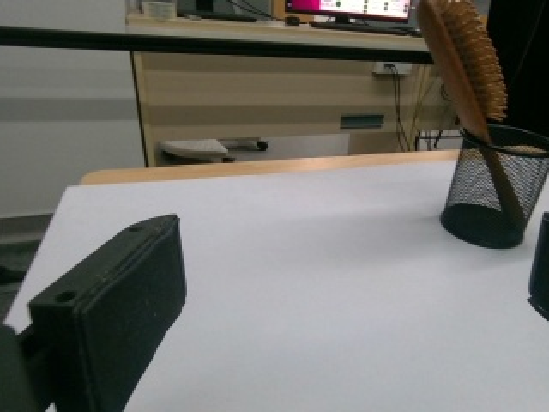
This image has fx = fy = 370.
Q: What's your best estimate of how long the cup at pixel (503, 167) is? Give it in metres. No need to be exact.
A: 0.12m.
Q: Tell me the distance between the brush at pixel (458, 42) and the cup at pixel (503, 167). Give it in metres. No need to be exact.
A: 0.11m.
Q: How much distance separates the camera from the cup at pixel (503, 167)? Give it in metres. No need to be exact.
A: 0.32m.
